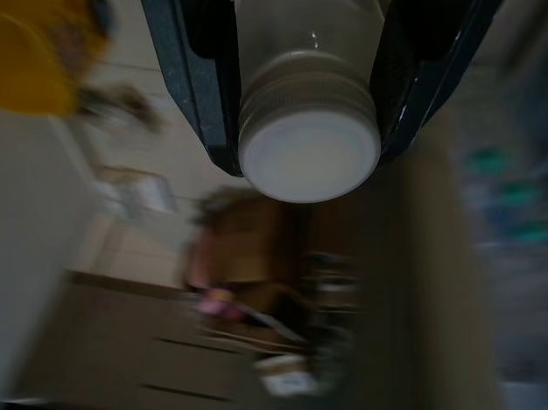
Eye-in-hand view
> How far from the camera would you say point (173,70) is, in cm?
approx. 6.5 cm
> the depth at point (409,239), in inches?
approx. 11.3 in
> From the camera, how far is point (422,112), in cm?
approx. 7.4 cm
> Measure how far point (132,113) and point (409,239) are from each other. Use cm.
approx. 97.5 cm
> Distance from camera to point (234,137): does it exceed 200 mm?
no
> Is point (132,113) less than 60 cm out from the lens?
no
